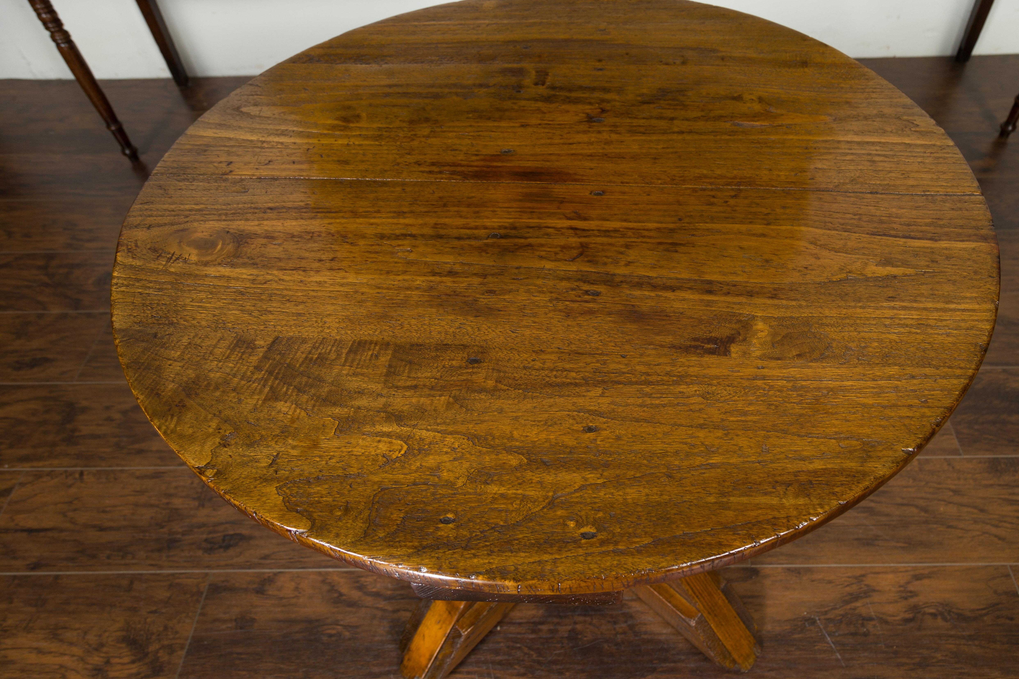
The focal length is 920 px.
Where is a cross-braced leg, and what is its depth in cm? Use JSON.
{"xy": [706, 616], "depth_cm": 124.9}
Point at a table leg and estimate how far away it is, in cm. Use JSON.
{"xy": [76, 63], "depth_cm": 195.5}
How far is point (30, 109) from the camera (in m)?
2.383
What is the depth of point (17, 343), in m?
1.780
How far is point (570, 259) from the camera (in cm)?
102.9
